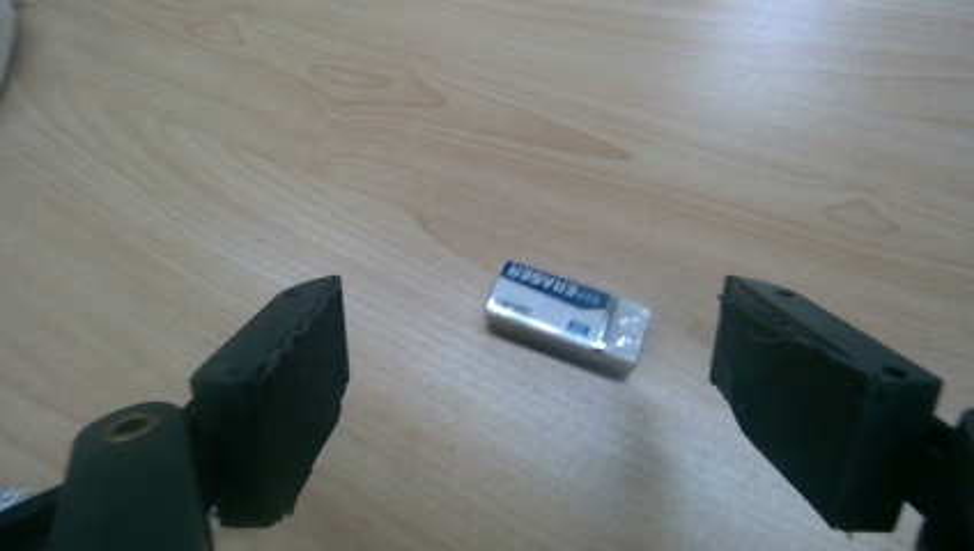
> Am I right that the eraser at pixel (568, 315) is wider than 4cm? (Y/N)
N
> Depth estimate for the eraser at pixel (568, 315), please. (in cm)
13.6cm
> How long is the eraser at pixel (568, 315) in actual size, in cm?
4.3cm
